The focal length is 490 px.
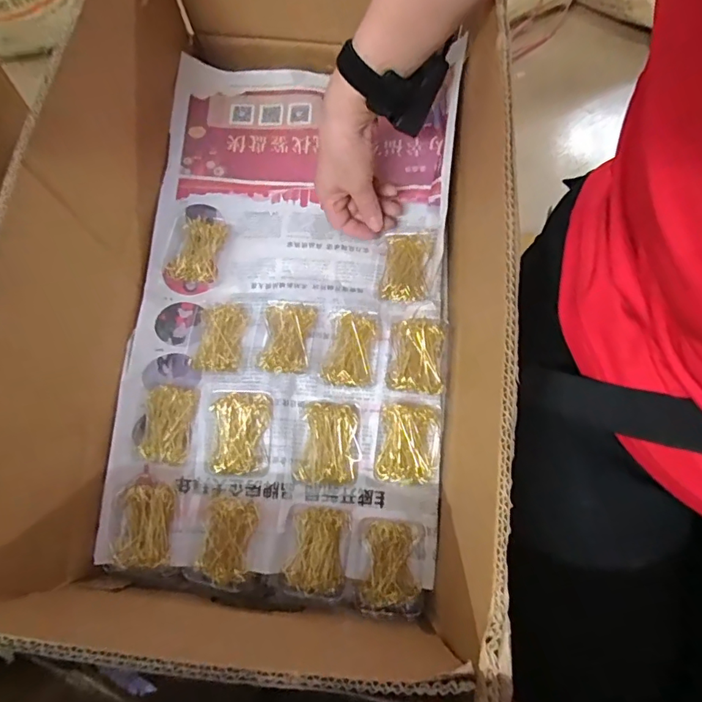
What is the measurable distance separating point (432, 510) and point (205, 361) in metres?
0.256

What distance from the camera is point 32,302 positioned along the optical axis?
0.358 meters

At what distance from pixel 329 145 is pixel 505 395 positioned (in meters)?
0.282

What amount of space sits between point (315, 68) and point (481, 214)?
1.038 ft

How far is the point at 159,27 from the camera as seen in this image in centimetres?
48.9

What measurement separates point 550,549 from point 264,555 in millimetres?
242

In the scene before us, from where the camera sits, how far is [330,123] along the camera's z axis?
423 millimetres

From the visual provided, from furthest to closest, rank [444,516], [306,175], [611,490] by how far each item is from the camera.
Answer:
[306,175], [444,516], [611,490]

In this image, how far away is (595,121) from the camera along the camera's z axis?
1.215m

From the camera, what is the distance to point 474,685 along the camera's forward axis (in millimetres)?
248

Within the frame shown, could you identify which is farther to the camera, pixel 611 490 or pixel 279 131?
pixel 279 131

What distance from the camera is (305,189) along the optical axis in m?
0.545

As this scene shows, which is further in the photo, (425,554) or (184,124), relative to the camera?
(184,124)

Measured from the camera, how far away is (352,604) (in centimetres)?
42.7

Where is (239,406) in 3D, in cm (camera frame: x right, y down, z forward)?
(-10.4, 5.2, 45.5)

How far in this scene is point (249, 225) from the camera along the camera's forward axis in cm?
54.0

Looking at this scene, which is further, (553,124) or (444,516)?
(553,124)

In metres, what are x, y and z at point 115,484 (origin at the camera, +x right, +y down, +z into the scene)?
(-0.222, 0.125, 0.458)

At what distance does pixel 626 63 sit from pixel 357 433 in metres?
1.311

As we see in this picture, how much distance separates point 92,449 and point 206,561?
0.472 ft

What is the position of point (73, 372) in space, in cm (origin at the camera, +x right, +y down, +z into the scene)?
(-23.7, 1.8, 41.4)

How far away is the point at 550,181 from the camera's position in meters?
1.226

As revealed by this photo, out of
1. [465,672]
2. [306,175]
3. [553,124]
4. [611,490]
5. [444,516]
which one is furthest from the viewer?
[553,124]
